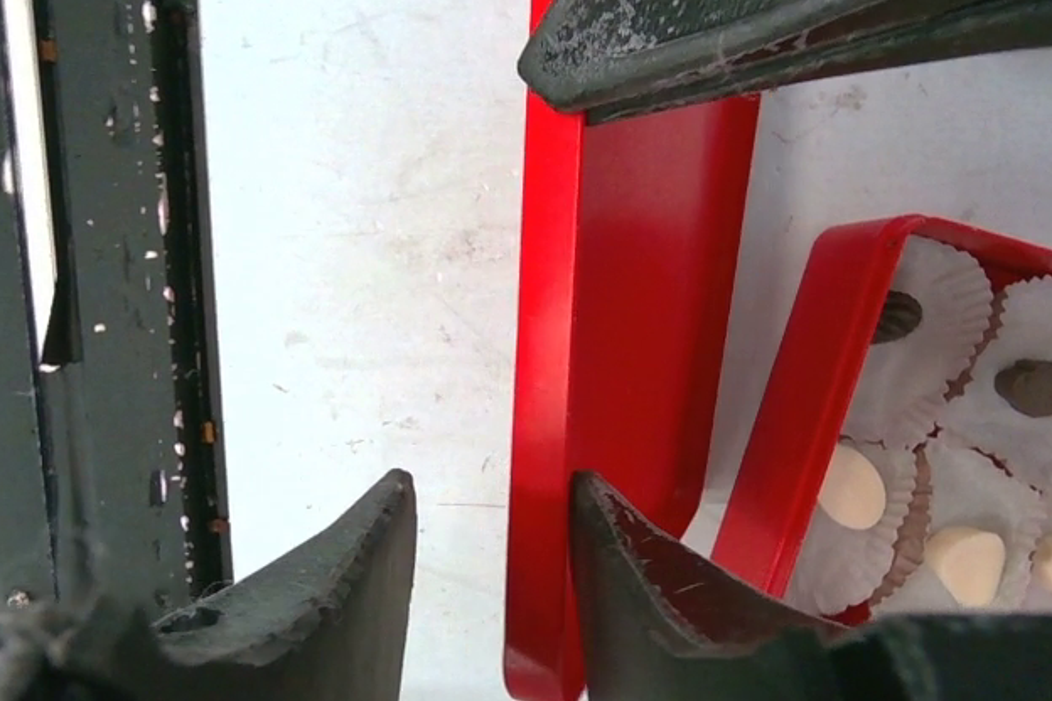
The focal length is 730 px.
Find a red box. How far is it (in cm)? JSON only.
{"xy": [799, 395], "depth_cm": 28.0}
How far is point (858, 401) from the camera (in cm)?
31.0
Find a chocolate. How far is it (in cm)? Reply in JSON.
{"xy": [963, 563], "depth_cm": 30.7}
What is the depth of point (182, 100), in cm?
29.7
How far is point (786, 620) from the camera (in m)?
0.073
